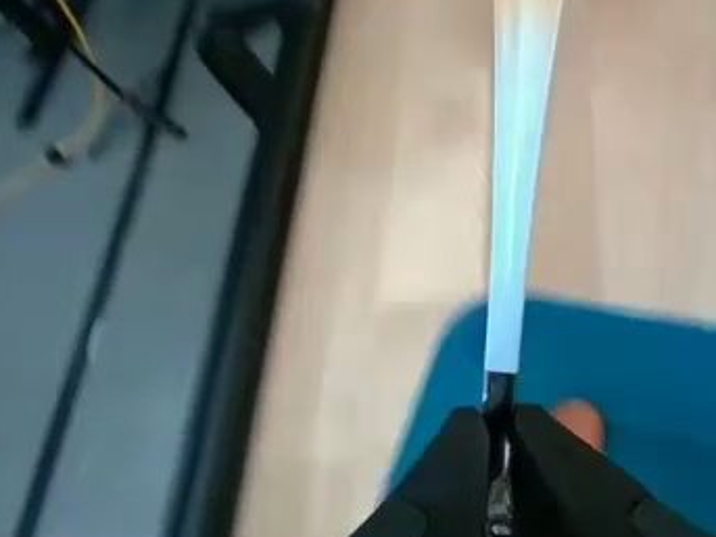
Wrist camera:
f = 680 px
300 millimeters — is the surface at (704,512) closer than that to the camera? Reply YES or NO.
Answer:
YES
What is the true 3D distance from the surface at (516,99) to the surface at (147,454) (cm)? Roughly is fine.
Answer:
150 centimeters
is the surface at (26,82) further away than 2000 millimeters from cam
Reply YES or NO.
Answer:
YES
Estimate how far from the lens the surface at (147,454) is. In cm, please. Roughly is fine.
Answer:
146 centimeters
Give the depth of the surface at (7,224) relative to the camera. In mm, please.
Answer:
2241 millimeters
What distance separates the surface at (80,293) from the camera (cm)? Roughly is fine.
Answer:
186 centimeters
